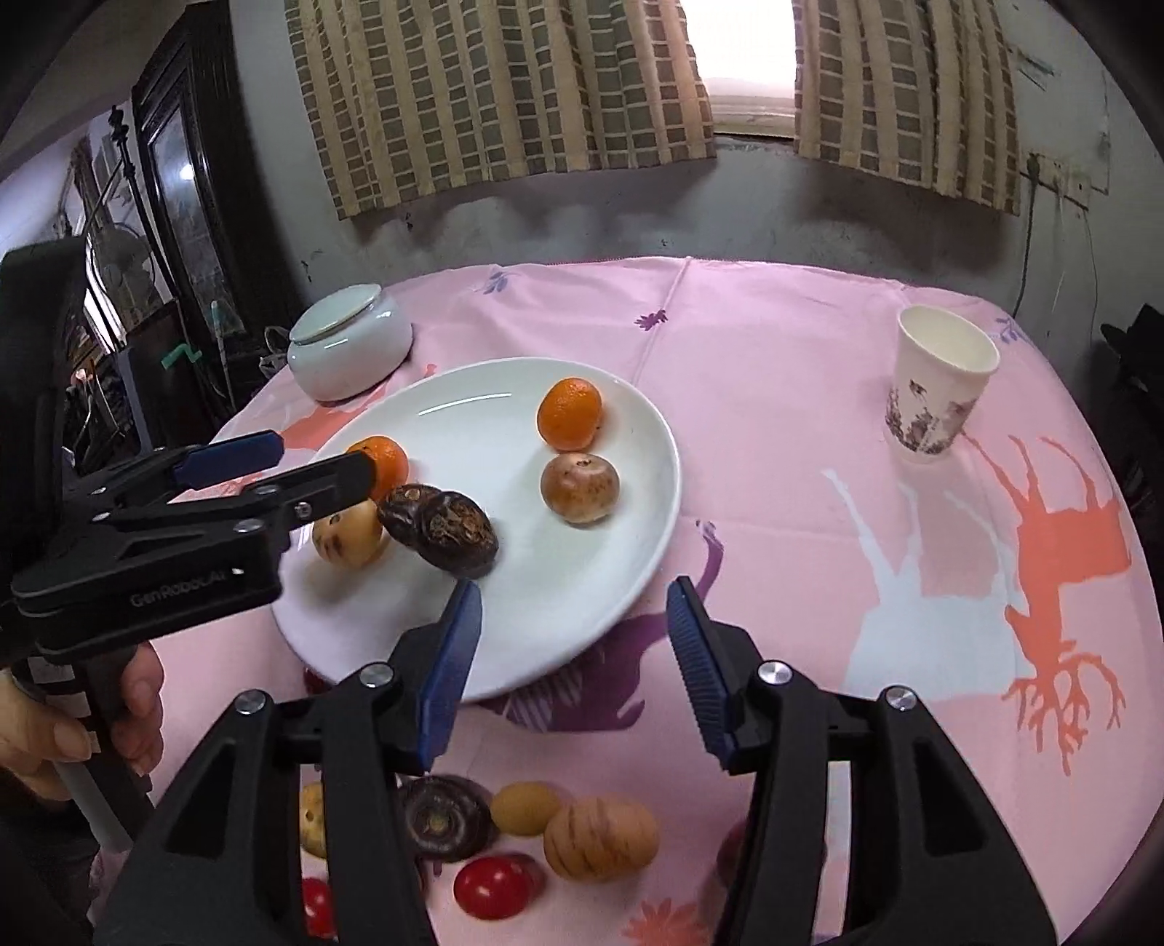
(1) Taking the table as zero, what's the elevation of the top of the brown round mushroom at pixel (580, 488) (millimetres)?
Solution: It reaches 33 millimetres.
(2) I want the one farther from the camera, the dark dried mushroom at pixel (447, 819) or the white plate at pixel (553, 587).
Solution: The white plate is deeper.
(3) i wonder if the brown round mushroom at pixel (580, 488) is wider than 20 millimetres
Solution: yes
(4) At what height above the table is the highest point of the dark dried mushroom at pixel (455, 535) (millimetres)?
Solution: Its top is 36 millimetres up.
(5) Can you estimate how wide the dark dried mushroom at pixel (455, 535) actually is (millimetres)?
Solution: It's about 46 millimetres across.
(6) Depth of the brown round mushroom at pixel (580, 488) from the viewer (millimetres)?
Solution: 224 millimetres from the camera.
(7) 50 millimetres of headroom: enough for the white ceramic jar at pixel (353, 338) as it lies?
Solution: no
